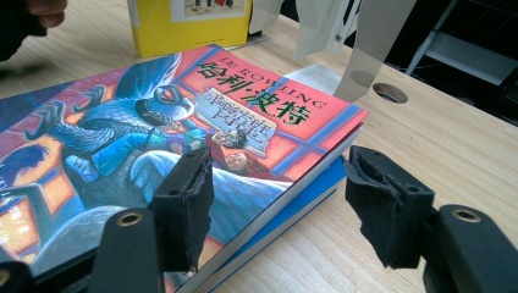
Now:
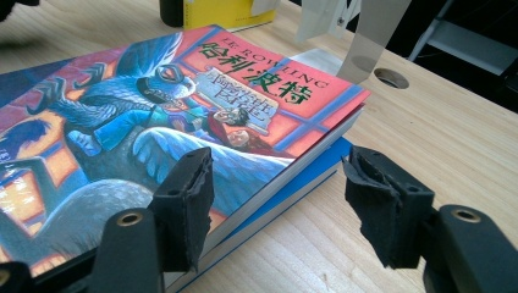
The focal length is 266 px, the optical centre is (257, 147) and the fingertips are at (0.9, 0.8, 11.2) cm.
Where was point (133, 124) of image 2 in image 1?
[131, 148]
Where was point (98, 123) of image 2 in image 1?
[96, 148]
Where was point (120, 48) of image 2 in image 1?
[120, 70]
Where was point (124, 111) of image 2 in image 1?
[122, 134]
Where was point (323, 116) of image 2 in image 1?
[321, 137]
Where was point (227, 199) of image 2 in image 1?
[225, 226]
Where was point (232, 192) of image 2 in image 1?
[230, 218]
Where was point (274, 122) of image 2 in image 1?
[272, 144]
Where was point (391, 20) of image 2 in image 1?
[388, 36]
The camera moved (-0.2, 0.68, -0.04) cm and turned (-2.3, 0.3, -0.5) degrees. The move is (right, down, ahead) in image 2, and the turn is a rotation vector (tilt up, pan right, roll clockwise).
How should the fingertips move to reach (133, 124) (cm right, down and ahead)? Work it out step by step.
In image 1: (131, 148)
Lens distortion: small
Without the rotation = (131, 148) rotated by (2.3, -0.3, 0.5) degrees = (129, 136)
Disparity in y = 136 - 124 = 12 px
Pixels from centre = 136 - 147 = -11 px
Depth = (focal length * move down - pixels from centre * move ahead) / disparity = (266 * 0.68 - (-11) * (-0.04)) / 12 = (180.88 - 0.44) / 12 = 180.44 / 12 = 15.0 cm
Right of the camera = (x - centre x) * depth / focal length = (133 - 257) * 15.0 / 266 = -7.0 cm
Down from the camera = (y - centre y) * depth / focal length = (124 - 147) * 15.0 / 266 = -1.3 cm
Offset = (right, down, depth) - fingertips = (-7.0, -1.3, 15.0) - (0.9, 0.8, 11.2) = (-7.9, -2.1, 3.8) cm
Between the fingers? no
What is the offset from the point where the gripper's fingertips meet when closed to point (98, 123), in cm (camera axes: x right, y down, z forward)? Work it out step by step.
In image 1: (96, 148)
Lens distortion: small
Without the rotation = (96, 148) rotated by (2.3, -0.3, 0.5) degrees = (94, 136)
Disparity in y = 136 - 123 = 13 px
Pixels from centre = 136 - 147 = -11 px
Depth = (focal length * move down - pixels from centre * move ahead) / disparity = (266 * 0.68 - (-11) * (-0.04)) / 13 = (180.88 - 0.44) / 13 = 180.44 / 13 = 13.9 cm
Right of the camera = (x - centre x) * depth / focal length = (98 - 257) * 13.9 / 266 = -8.3 cm
Down from the camera = (y - centre y) * depth / focal length = (123 - 147) * 13.9 / 266 = -1.3 cm
Offset = (right, down, depth) - fingertips = (-8.3, -1.3, 13.9) - (0.9, 0.8, 11.2) = (-9.2, -2.1, 2.7) cm
Between the fingers? no
